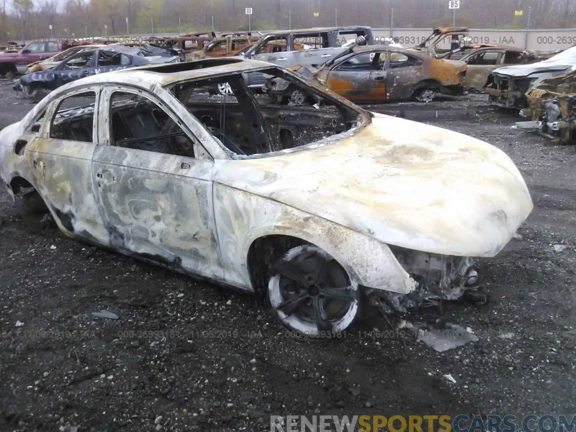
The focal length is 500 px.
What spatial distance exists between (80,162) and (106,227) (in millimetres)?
531

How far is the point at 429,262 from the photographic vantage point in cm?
282

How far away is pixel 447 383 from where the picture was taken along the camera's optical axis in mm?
2667

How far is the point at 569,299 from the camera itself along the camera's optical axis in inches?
134

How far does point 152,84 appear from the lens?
345 cm

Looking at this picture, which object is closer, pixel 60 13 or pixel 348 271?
pixel 348 271

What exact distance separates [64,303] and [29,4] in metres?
61.0

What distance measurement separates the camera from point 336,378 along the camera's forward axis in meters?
2.73

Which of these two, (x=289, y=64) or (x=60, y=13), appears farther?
(x=60, y=13)

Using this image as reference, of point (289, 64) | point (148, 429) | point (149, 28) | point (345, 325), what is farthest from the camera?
point (149, 28)

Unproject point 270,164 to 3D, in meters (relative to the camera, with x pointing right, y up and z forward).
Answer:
(-0.11, 0.33, 3.14)

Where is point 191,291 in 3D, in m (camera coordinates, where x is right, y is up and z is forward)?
(-0.71, -0.56, 3.65)

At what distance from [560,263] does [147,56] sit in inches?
547

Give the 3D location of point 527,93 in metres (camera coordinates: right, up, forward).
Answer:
(4.25, 2.17, 8.91)

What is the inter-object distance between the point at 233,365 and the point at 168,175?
1286 millimetres

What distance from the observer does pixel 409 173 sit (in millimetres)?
3166

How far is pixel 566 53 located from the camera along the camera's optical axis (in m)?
10.2

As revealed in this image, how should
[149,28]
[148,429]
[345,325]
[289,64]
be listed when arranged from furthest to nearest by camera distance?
[149,28], [289,64], [345,325], [148,429]

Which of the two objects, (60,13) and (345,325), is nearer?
(345,325)

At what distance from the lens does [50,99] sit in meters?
4.23

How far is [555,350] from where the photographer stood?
2.88m

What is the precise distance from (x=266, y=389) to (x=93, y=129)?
231cm

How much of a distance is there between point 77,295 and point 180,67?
198cm
